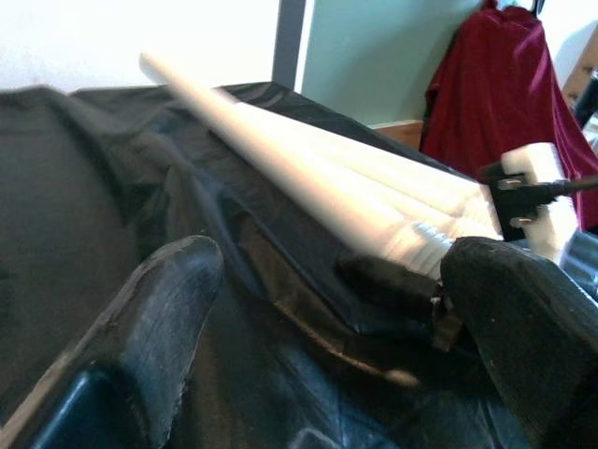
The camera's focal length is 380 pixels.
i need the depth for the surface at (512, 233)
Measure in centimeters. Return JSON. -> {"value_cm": 20.5}
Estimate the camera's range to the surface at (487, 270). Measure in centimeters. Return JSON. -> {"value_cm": 8.1}
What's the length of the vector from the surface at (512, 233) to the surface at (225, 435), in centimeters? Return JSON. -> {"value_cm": 18.1}
